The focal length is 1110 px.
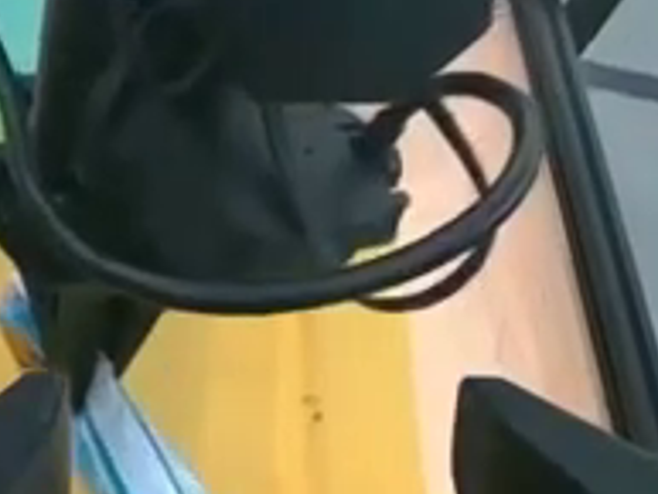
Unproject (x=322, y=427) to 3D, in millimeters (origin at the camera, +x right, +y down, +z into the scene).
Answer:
(-5, 74, 453)

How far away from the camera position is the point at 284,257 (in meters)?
0.263

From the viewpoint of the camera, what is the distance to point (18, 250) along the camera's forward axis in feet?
0.940

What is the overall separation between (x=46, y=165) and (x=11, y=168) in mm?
11

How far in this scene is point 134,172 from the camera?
26.7 centimetres

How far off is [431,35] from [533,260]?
35.2cm

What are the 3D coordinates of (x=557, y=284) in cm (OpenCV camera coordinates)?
(10.8, 1.9, 56.4)

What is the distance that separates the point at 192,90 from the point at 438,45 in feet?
0.198

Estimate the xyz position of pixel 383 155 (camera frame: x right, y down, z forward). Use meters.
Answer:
(0.012, -0.023, 0.282)

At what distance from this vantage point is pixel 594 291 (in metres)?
0.558

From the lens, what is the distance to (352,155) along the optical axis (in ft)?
0.910

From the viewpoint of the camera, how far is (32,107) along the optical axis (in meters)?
0.284

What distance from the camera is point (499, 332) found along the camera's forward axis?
53.0cm

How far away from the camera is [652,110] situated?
224.6 centimetres

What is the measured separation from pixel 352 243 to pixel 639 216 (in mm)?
1835

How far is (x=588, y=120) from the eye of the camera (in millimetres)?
620

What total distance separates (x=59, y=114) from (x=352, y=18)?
0.306 ft
